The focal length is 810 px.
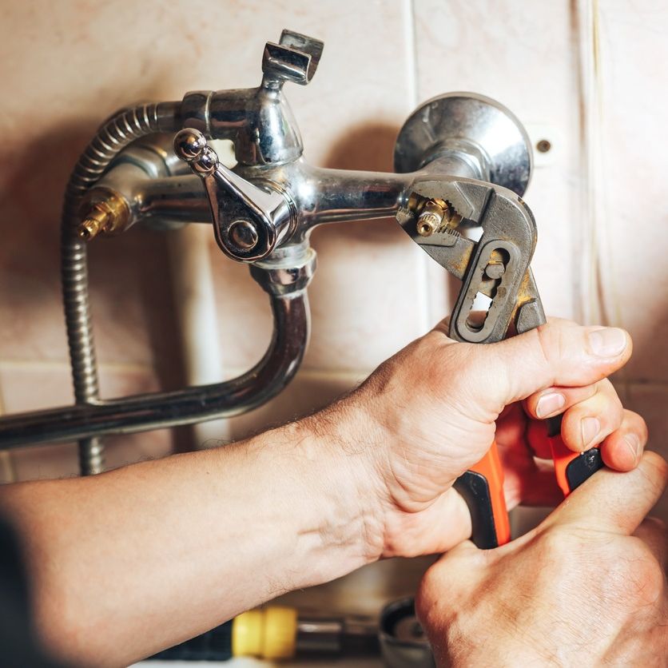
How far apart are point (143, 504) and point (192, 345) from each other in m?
0.19

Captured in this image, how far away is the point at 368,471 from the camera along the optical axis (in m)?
0.47

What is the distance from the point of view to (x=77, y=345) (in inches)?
22.5

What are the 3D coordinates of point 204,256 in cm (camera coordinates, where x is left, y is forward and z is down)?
(9, 59, -6)

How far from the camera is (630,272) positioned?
1.71 feet

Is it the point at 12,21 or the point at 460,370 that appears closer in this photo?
the point at 460,370

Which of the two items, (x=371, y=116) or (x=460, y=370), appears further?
(x=371, y=116)

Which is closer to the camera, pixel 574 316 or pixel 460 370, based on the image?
pixel 460 370

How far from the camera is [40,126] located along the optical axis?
60 centimetres

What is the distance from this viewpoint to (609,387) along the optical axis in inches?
19.1

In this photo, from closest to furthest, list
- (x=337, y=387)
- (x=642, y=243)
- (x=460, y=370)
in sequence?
(x=460, y=370)
(x=642, y=243)
(x=337, y=387)

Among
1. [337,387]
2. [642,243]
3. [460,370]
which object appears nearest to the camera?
[460,370]

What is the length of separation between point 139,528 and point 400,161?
270 millimetres

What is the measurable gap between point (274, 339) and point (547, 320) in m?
0.17

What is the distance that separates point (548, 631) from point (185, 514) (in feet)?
0.68

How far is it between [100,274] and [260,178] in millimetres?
254

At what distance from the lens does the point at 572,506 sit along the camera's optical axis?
0.48m

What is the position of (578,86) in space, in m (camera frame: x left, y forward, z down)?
(-0.15, 0.49, -0.15)

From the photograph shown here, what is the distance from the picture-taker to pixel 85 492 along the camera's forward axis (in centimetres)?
45

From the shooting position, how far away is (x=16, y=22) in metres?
0.58

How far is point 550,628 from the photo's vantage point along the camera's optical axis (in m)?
0.44

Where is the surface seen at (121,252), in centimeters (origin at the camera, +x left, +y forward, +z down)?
(16, 63, -6)

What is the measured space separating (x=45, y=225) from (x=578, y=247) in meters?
0.40
